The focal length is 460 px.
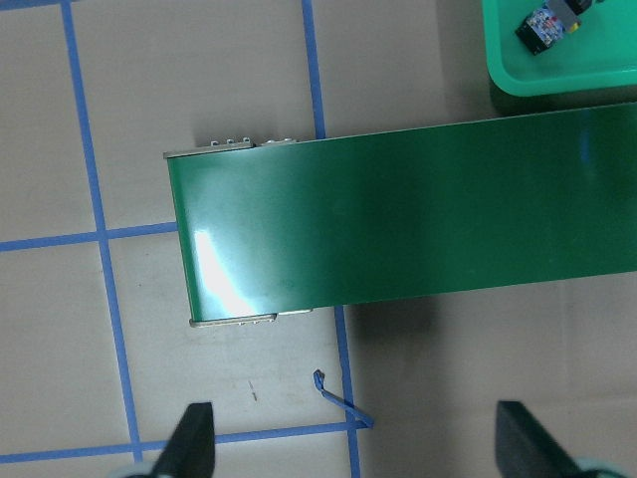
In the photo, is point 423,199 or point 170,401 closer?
point 423,199

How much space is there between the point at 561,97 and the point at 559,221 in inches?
5.65

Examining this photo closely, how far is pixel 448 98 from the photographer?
0.465 m

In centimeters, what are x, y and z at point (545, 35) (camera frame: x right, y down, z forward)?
(20.7, -18.9, 42.7)

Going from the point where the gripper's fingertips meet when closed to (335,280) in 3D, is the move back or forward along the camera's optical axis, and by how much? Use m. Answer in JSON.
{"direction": "forward", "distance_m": 0.253}

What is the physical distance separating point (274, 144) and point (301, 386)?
26.3 centimetres

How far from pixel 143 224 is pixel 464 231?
1.053 ft

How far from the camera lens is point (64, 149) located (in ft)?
1.550

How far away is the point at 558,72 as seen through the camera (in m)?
0.459

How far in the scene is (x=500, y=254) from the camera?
409 mm

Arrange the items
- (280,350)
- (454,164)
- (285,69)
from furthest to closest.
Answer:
(280,350), (285,69), (454,164)

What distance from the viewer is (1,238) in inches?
19.01

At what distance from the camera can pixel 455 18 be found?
1.497 ft

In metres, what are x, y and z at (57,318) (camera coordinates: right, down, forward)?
(-0.285, 0.086, 0.493)

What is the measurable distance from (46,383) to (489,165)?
509mm

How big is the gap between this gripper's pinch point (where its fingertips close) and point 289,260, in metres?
0.258

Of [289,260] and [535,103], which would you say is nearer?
[289,260]

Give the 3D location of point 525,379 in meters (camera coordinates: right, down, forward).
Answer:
(0.219, 0.153, 0.498)

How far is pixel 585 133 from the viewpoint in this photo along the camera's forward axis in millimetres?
397

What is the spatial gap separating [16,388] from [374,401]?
0.393m

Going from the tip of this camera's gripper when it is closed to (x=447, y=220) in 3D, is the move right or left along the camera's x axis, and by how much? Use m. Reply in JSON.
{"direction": "right", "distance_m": 0.098}

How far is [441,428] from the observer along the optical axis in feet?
1.657

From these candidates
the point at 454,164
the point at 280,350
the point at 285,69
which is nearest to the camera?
the point at 454,164

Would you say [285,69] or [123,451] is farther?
[123,451]

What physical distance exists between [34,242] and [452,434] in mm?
494

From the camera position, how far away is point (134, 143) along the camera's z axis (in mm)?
472

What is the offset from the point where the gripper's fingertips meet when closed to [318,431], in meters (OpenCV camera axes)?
(-0.017, 0.154, 0.345)
